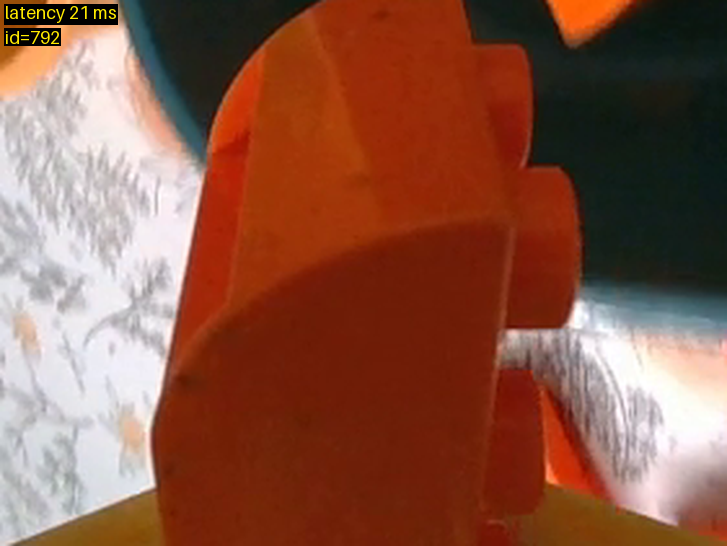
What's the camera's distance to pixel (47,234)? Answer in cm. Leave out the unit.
33.0
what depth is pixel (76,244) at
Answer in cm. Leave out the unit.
32.2
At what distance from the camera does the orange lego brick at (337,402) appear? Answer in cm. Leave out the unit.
6.1
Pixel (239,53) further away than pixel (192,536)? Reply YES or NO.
YES.
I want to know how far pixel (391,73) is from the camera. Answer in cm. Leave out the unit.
6.7
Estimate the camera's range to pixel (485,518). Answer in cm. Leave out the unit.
8.0
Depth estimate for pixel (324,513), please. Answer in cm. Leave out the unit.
6.4
